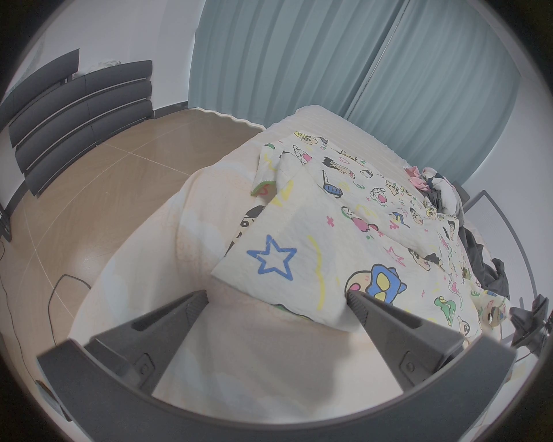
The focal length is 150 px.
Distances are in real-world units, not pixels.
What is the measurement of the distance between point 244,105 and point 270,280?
5.727 feet

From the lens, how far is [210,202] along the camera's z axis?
0.11 metres

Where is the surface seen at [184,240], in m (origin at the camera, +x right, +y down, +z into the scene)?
(-0.060, 0.013, 0.087)

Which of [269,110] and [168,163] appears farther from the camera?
[269,110]

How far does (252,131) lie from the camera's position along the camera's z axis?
4.216ft

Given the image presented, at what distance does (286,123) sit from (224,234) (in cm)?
34.9

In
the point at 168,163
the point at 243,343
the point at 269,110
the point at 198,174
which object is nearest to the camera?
the point at 243,343

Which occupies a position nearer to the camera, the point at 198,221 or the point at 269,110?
the point at 198,221

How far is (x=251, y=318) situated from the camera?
0.07 m

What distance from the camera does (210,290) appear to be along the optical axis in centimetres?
8.0

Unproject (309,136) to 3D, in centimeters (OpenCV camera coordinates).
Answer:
(6.8, -17.3, 27.8)

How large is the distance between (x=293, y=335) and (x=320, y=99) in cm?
158.6

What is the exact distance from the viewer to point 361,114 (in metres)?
1.04

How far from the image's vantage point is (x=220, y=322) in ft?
0.23

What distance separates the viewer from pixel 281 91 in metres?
1.12

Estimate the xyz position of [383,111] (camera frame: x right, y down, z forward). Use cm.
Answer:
(95.2, -97.2, 95.6)

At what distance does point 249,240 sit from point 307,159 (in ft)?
0.56

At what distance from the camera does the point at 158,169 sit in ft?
2.14

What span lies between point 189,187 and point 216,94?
1.82 m

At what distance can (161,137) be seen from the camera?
83.5 cm

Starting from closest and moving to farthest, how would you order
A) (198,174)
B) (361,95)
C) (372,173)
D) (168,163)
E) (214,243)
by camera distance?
(214,243) → (198,174) → (372,173) → (168,163) → (361,95)

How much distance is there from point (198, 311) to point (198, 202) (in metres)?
0.08

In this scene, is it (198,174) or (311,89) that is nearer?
(198,174)
